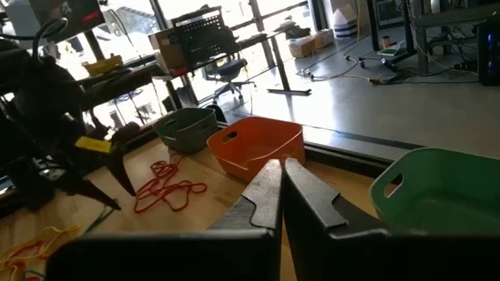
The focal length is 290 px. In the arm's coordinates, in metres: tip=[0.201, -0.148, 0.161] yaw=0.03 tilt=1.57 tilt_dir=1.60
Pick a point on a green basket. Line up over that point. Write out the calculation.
Green basket: at (463, 193)
Where the gripper would land: below the image
Gap right in the image: about 0.152 m
Gap up in the image: about 0.135 m
Image right, in the arm's axes = (cos(yaw), sin(yaw)) = (cos(0.03), sin(0.03)) = (1.000, 0.030)
Image up, in the arm's axes = (-sin(yaw), cos(yaw)) = (-0.030, 1.000)
Move = gap right * image right + gap up * image up = 0.152 * (1.000, 0.030) + 0.135 * (-0.030, 1.000) = (0.148, 0.140) m
Target = tip + move = (0.201, -0.148) + (0.148, 0.140) = (0.349, -0.008) m
Distance to move = sqrt(0.148^2 + 0.140^2) = 0.204 m
Lined up before the move (within 0.02 m)? 0.204 >= 0.02, so no
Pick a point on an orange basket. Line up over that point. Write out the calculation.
Orange basket: at (258, 140)
Where the gripper would land: below the image
Gap right in the image: about -0.050 m
Gap up in the image: about 0.377 m
Image right, in the arm's axes = (cos(yaw), sin(yaw)) = (cos(0.03), sin(0.03)) = (1.000, 0.030)
Image up, in the arm's axes = (-sin(yaw), cos(yaw)) = (-0.030, 1.000)
Move = gap right * image right + gap up * image up = -0.050 * (1.000, 0.030) + 0.377 * (-0.030, 1.000) = (-0.061, 0.376) m
Target = tip + move = (0.201, -0.148) + (-0.061, 0.376) = (0.140, 0.228) m
Distance to move = sqrt((-0.061)^2 + 0.376^2) = 0.381 m
Lined up before the move (within 0.02 m)? 0.381 >= 0.02, so no
